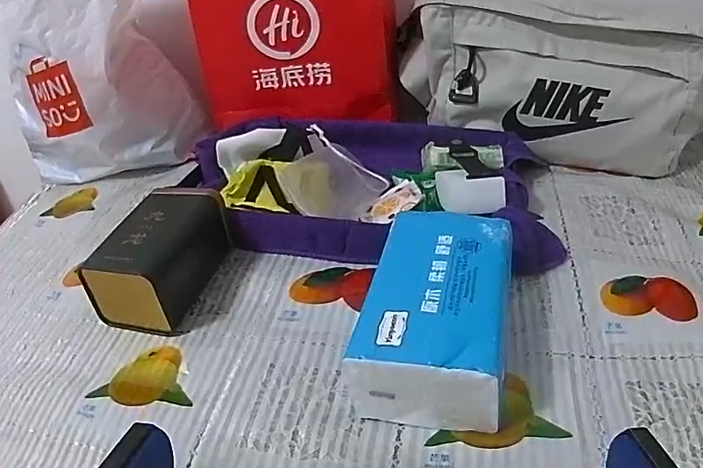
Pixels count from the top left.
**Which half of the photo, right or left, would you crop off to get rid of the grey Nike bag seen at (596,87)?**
right

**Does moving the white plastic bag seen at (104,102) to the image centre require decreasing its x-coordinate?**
no

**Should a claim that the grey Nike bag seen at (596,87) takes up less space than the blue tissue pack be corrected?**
yes

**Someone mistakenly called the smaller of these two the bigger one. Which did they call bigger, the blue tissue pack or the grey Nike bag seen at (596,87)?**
the blue tissue pack

